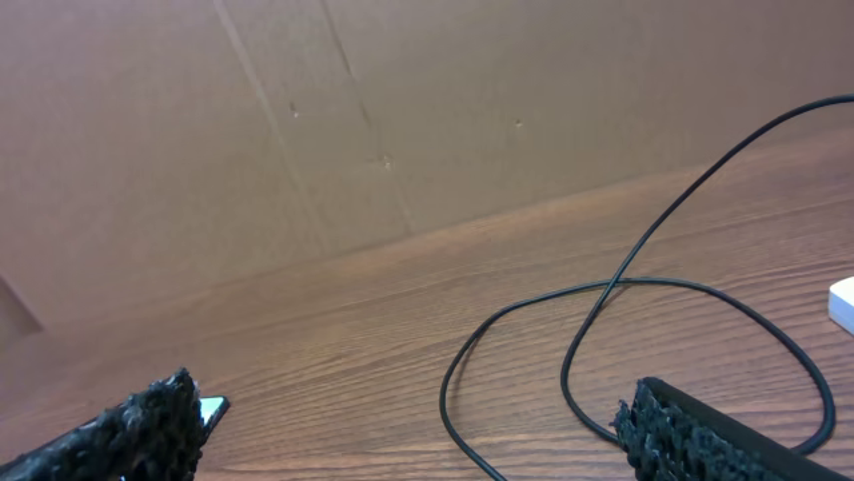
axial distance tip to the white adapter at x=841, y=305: 166 mm.
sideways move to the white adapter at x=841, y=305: 271 mm to the right.
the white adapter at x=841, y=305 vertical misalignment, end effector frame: 84 mm down.
